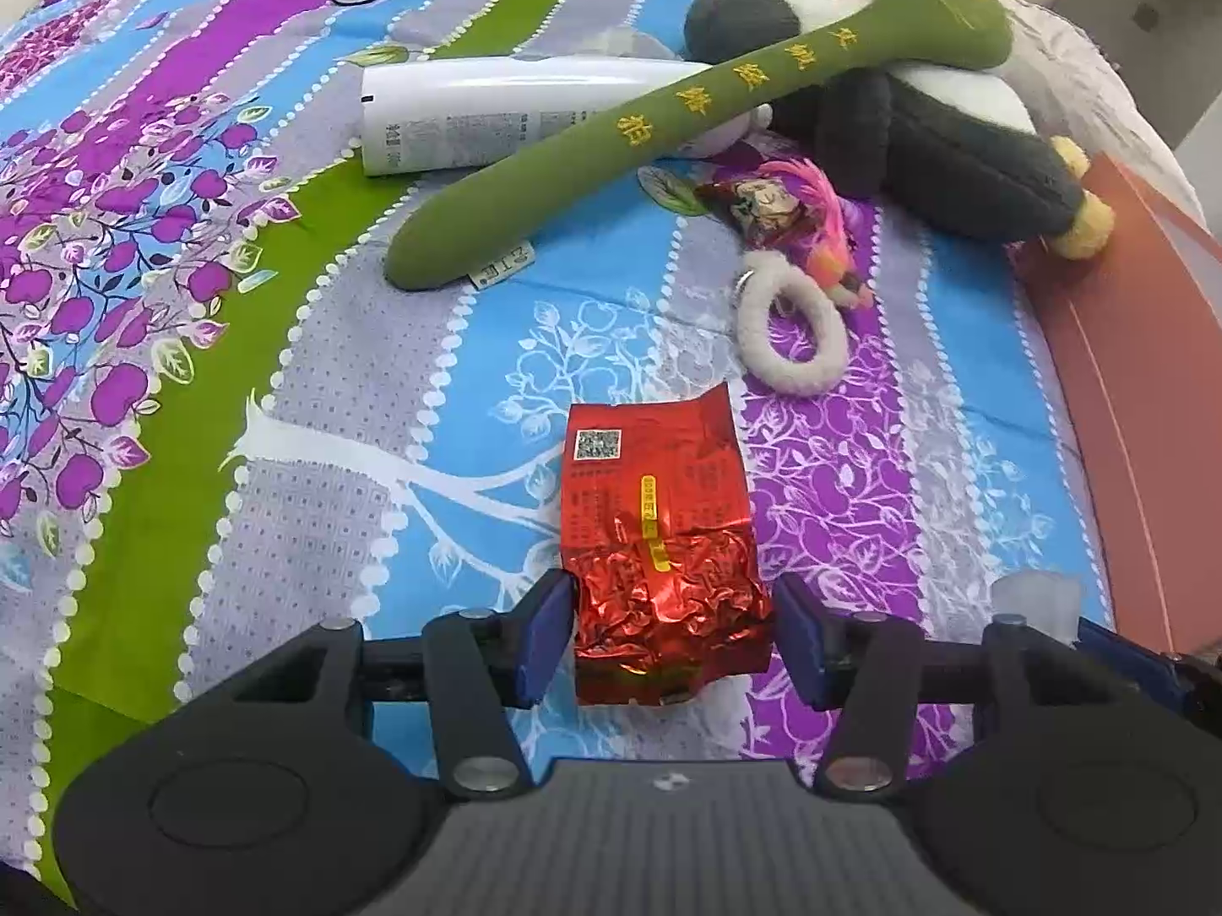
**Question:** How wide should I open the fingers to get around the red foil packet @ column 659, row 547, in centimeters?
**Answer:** 4.9 cm

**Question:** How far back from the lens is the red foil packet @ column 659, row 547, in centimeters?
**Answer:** 16.1 cm

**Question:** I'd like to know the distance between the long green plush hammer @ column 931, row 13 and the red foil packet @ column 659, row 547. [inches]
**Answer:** 15.0 in

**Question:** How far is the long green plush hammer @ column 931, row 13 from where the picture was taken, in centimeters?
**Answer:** 31.6 cm

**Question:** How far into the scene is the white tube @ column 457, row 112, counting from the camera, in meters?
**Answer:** 0.263 m

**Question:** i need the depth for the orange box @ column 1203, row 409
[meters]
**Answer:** 0.237 m

